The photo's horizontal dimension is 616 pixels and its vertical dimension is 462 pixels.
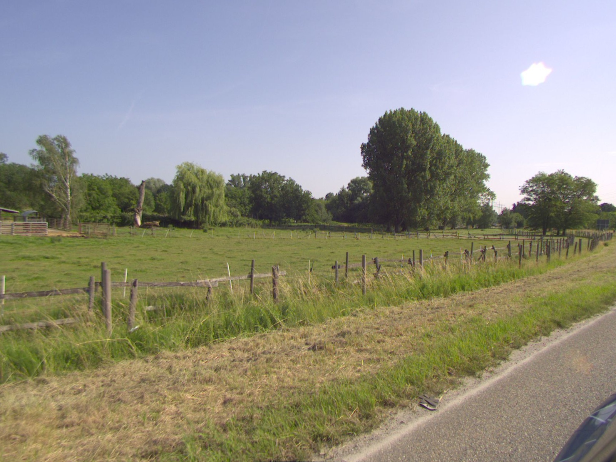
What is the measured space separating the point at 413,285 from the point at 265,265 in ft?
54.4

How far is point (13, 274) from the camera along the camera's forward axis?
19.0m

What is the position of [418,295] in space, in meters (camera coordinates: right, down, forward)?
(3.11, 1.76, 10.96)

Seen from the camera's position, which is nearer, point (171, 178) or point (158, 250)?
point (158, 250)

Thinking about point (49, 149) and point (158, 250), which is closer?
point (158, 250)

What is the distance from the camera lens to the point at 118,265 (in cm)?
2458

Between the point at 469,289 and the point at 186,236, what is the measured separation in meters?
47.1

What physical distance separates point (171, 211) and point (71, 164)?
1962cm

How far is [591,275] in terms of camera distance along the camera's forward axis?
46.7 ft

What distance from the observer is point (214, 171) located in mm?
77631

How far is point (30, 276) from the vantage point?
1788 centimetres

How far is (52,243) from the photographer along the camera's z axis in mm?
37942

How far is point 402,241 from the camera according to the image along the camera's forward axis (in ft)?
214

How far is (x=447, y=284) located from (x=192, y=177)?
66.9 m

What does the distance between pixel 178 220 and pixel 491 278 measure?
72487 mm

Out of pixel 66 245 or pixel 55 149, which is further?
pixel 55 149

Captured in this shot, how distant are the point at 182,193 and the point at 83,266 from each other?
5014cm

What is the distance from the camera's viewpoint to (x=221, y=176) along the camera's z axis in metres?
78.1

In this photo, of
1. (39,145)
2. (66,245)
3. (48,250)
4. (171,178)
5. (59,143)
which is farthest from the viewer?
(171,178)

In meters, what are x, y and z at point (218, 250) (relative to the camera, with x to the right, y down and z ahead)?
(-9.05, 1.94, 38.45)

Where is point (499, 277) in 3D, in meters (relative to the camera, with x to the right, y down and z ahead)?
(7.15, 1.68, 14.57)

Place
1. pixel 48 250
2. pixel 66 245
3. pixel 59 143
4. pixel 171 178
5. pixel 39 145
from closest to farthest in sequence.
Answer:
1. pixel 48 250
2. pixel 66 245
3. pixel 39 145
4. pixel 59 143
5. pixel 171 178

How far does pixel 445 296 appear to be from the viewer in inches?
464
